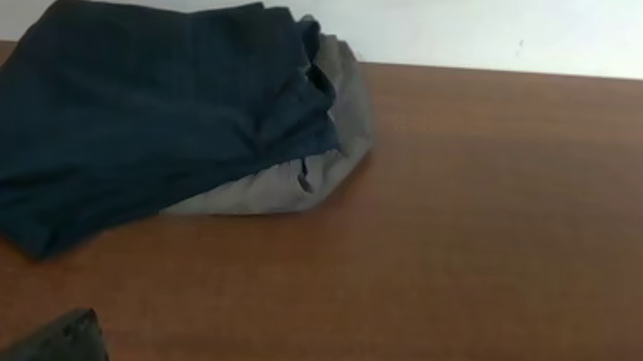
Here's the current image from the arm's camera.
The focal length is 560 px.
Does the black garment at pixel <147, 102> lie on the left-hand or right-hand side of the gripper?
I'm going with left.
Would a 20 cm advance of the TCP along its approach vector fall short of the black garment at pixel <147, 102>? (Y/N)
Y
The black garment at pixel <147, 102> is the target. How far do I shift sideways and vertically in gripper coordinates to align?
It's 16.5 cm left and 7.9 cm down.
